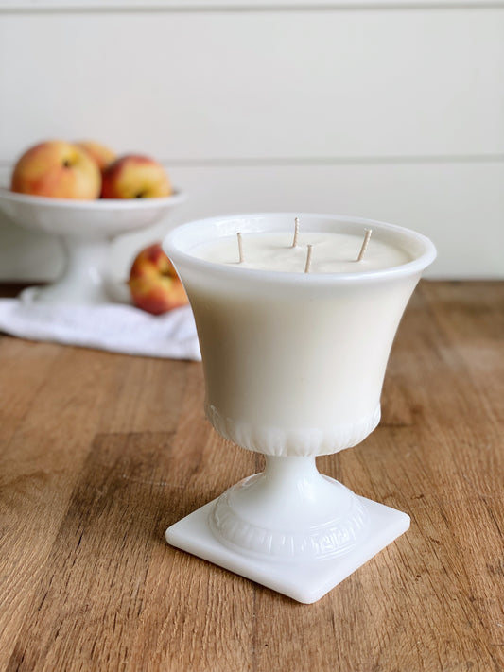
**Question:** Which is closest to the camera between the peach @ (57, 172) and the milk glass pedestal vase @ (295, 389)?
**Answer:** milk glass pedestal vase

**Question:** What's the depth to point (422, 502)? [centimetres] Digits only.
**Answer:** 67.2

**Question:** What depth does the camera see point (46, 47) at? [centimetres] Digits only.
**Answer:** 105.5

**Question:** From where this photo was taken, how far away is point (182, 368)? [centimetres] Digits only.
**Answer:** 88.8

